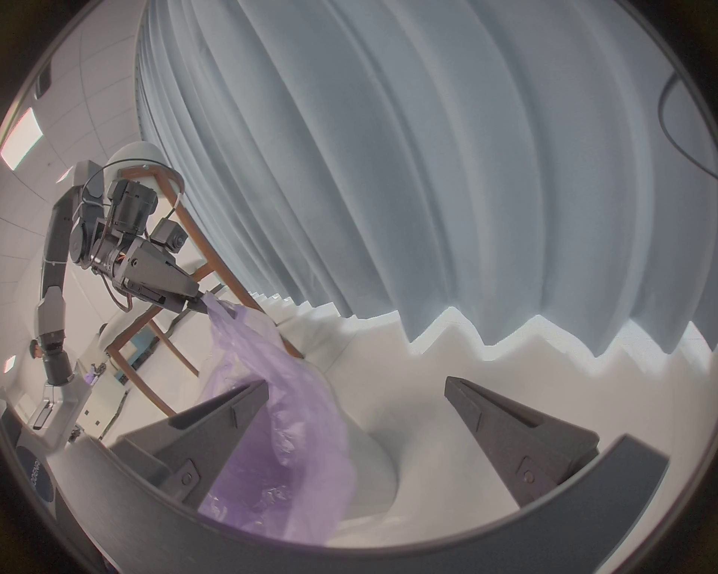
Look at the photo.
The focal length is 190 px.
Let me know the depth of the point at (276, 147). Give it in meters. ~0.340 meters
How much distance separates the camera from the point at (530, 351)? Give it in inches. ~11.1 inches
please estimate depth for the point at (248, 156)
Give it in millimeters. ~374 millimeters
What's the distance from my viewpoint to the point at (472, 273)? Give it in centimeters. ~29.1 centimeters
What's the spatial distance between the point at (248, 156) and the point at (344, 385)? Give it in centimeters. ~60.4 centimeters
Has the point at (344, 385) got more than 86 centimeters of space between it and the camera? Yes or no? No
